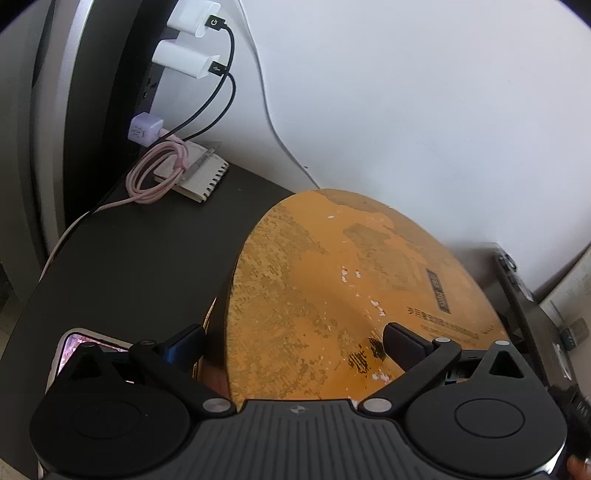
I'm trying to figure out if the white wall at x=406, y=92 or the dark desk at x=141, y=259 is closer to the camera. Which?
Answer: The dark desk, I think.
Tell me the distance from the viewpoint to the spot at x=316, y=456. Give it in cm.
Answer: I'd estimate 4.3cm.
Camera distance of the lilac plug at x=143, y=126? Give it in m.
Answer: 0.256m or so.
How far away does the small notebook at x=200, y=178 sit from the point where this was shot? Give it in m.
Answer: The camera is 0.327m from the small notebook at x=200, y=178.
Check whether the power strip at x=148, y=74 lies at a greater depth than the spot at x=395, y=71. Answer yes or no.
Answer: No
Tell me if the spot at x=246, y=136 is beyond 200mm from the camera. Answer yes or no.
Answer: Yes
